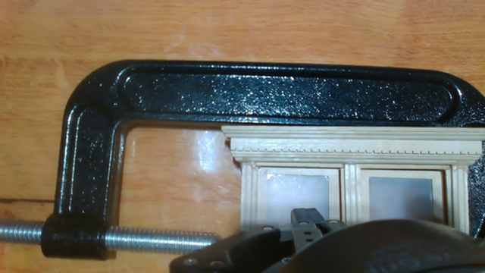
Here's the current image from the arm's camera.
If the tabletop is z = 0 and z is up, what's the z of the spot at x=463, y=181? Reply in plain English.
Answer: Its height is 3.2 cm.
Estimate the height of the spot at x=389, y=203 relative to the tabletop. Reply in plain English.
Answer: It's 2.0 cm up.
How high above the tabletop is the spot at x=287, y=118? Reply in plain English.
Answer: Its height is 1.7 cm.
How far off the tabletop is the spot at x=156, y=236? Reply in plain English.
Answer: Its height is 1.7 cm.
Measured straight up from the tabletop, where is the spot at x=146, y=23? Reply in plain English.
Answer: It's 0.0 cm up.
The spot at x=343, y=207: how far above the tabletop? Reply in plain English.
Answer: It's 2.3 cm up.
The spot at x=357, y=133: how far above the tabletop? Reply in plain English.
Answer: Its height is 3.3 cm.
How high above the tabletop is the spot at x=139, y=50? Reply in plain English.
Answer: Its height is 0.0 cm.
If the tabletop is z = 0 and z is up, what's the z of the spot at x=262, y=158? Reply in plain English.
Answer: It's 2.7 cm up.
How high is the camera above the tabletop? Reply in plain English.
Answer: It's 24.4 cm up.
